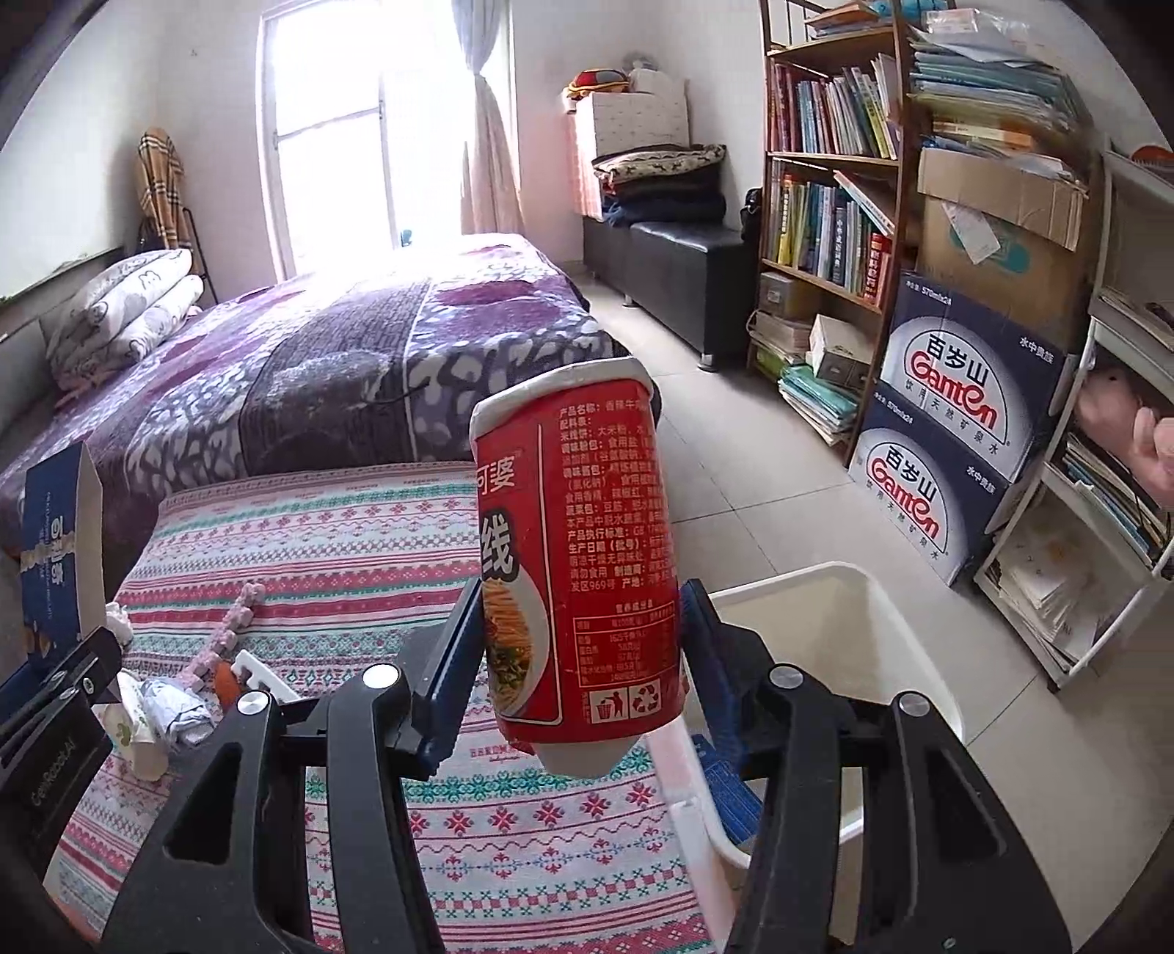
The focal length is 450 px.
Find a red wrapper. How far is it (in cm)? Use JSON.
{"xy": [577, 541], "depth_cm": 9.3}
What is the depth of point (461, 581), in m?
0.36
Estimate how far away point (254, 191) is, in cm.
159.0
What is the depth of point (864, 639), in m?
0.34
